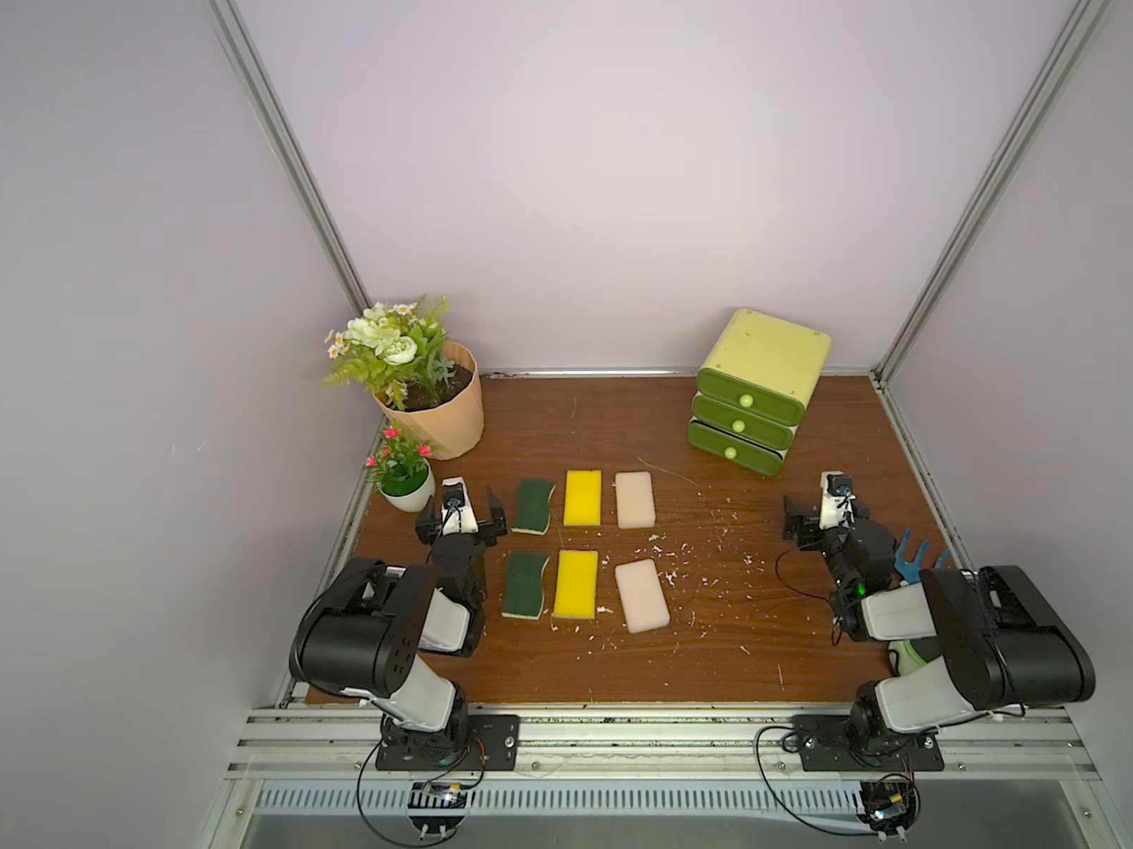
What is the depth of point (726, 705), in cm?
79.1
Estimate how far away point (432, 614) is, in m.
0.590
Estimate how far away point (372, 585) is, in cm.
54.8
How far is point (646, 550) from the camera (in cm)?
95.0
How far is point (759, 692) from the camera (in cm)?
80.2
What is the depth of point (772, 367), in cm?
95.9
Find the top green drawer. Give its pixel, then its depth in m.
(736, 390), 0.927 m
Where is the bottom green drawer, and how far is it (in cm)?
(736, 451), 103.1 cm
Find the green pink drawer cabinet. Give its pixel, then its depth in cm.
(755, 384), 91.5 cm
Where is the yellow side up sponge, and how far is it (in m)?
(583, 489), 1.016 m
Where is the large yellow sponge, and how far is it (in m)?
(577, 578), 0.902 m
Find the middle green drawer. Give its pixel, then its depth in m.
(726, 418), 0.975 m
